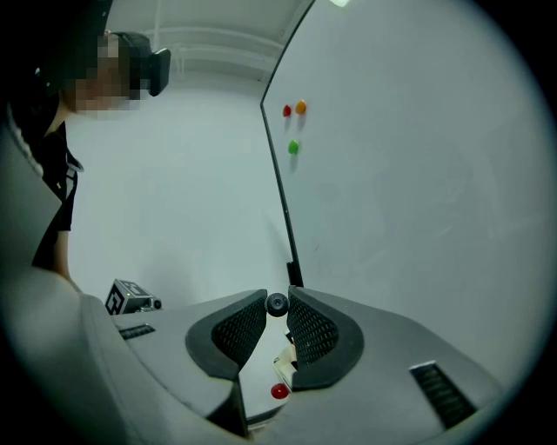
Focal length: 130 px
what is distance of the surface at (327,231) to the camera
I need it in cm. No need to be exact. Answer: 19 centimeters
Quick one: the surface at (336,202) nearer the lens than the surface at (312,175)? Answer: yes
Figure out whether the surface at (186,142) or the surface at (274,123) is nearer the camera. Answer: the surface at (274,123)
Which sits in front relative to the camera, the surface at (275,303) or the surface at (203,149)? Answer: the surface at (275,303)
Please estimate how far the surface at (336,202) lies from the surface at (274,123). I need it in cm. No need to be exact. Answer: 30 centimeters
